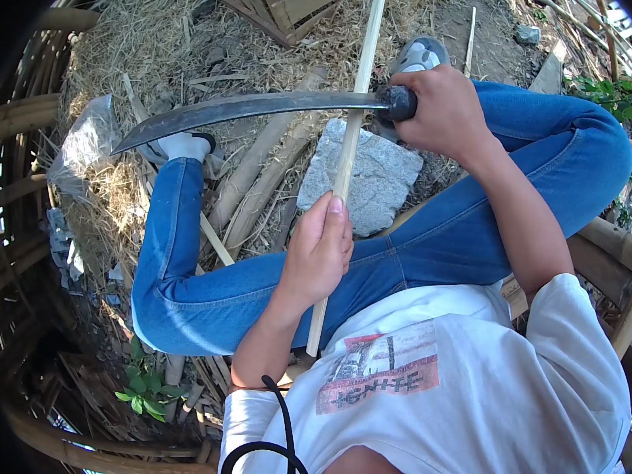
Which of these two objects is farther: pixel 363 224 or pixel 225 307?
pixel 363 224

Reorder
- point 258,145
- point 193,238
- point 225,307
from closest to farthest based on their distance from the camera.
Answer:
point 225,307, point 193,238, point 258,145

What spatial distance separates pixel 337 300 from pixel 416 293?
12.4 cm

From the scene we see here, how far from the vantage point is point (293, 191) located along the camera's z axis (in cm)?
56.5

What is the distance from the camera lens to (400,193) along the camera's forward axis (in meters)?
0.432

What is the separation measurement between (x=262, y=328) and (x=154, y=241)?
0.934ft

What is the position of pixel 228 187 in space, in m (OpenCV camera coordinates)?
(-0.205, -0.115, 0.533)

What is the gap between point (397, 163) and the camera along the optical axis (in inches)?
16.18

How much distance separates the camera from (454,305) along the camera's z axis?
0.862 feet

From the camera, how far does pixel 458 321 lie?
20.5 centimetres

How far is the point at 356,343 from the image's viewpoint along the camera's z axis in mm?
292

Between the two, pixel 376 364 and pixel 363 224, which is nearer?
pixel 376 364

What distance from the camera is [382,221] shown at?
45.6cm

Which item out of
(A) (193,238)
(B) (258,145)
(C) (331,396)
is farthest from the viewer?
(B) (258,145)

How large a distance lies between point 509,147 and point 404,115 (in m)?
0.217

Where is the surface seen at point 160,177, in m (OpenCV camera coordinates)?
(-0.351, -0.134, 0.452)

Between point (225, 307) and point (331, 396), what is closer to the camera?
point (331, 396)

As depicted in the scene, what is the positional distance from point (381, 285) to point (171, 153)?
21.13 inches

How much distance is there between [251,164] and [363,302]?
37.2cm

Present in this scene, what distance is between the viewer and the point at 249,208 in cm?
54.6

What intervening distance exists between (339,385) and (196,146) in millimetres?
562

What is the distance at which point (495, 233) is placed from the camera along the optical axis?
271 millimetres

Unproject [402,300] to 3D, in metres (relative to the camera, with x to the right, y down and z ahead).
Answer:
(0.115, 0.084, 0.302)
